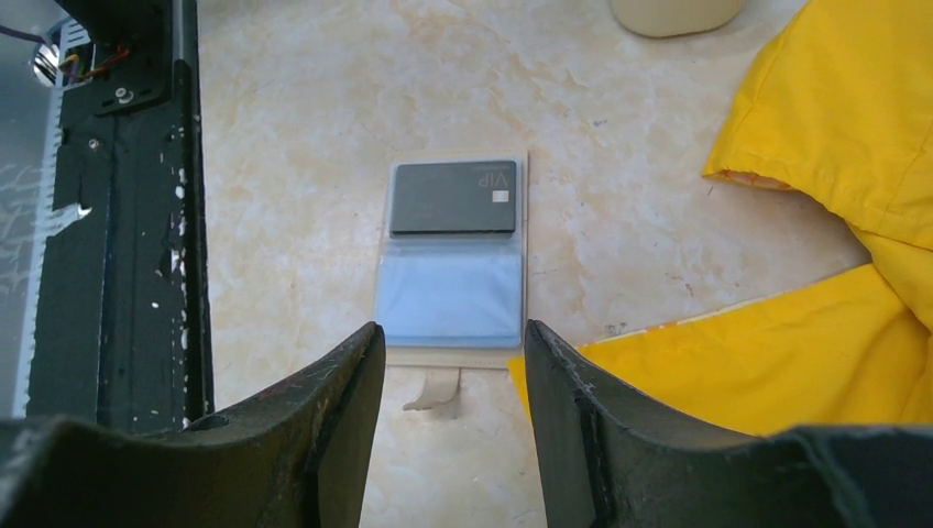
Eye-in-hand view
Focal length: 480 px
<question>How far should the hand move laterally to line up with the yellow garment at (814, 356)? Roughly is fine.</question>
<answer>right by 20 centimeters</answer>
<question>How far forward of the tool tip is the dark grey credit card, along the tool axis? Roughly is fine.</question>
<answer>17 centimeters</answer>
<question>Guess how far the yellow garment is from the lens. Roughly is fine.</question>
<answer>26 centimeters</answer>
